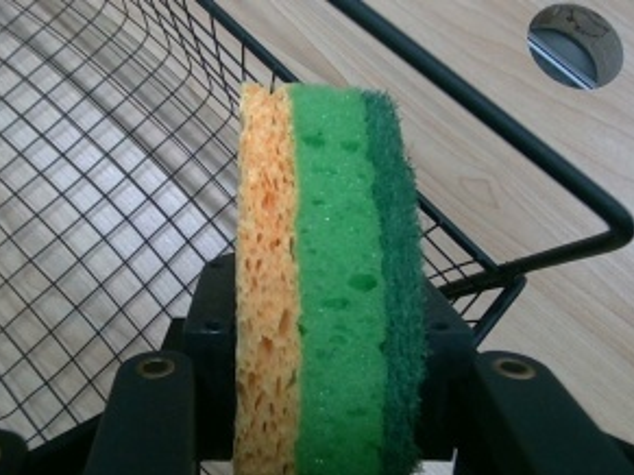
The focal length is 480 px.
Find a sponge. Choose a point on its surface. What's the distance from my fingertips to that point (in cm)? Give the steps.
Where the fingertips would meet: at (304, 288), depth ≈ 11.2 cm
Sponge: at (330, 343), depth ≈ 6.5 cm
Ahead = object depth - fingertip depth = 6.5 - 11.2 = -4.7 cm
Right of the fingertips ≈ 0.0 cm
Down from the fingertips ≈ 0.5 cm
Total distance = √(ahead² + right² + down²) = √((-4.7)² + 0.0² + 0.5²) = 4.7 cm
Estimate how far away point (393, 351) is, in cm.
6.4
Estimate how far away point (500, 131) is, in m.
0.082
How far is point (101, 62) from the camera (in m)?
0.215
